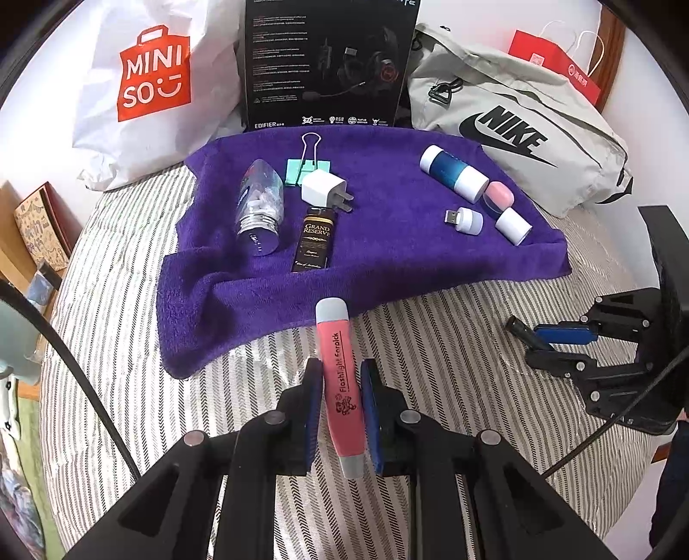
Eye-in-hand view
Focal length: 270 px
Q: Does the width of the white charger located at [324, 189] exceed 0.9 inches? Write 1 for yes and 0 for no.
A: 1
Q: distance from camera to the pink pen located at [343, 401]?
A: 4.4 inches
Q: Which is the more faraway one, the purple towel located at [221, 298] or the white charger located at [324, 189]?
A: the white charger
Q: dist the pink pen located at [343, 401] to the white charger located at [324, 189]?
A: 6.2 inches
